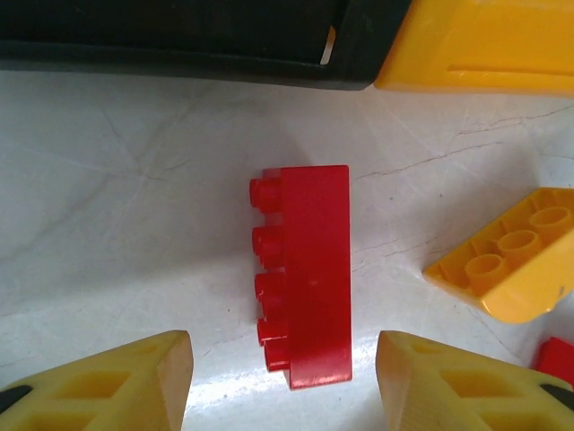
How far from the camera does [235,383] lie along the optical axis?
5.15 inches

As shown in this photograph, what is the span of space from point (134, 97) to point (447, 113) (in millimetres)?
113

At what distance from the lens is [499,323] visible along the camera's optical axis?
0.500ft

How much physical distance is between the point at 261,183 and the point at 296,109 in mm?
38

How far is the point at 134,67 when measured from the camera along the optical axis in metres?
0.09

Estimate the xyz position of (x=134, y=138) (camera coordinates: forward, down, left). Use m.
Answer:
(0.113, -0.025, 0.047)

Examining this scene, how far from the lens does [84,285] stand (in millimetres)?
115

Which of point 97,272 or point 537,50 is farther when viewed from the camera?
point 97,272

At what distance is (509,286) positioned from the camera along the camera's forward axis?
0.367ft

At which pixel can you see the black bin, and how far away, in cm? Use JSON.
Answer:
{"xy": [178, 37], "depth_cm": 8.0}

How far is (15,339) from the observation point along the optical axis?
113mm

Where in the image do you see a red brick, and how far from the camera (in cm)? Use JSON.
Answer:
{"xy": [309, 279], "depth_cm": 9.8}

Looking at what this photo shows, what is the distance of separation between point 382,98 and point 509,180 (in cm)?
6.6

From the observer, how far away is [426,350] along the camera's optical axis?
0.253 feet

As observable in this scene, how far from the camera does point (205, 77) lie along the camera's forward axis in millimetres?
91

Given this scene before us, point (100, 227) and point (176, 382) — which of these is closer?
point (176, 382)

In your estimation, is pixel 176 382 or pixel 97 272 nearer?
pixel 176 382

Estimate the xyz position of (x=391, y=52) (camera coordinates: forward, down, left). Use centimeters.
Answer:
(8.7, -4.1, -2.7)

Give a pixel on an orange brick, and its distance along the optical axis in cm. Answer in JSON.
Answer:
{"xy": [510, 261], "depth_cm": 12.3}

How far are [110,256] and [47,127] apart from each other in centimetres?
4.4
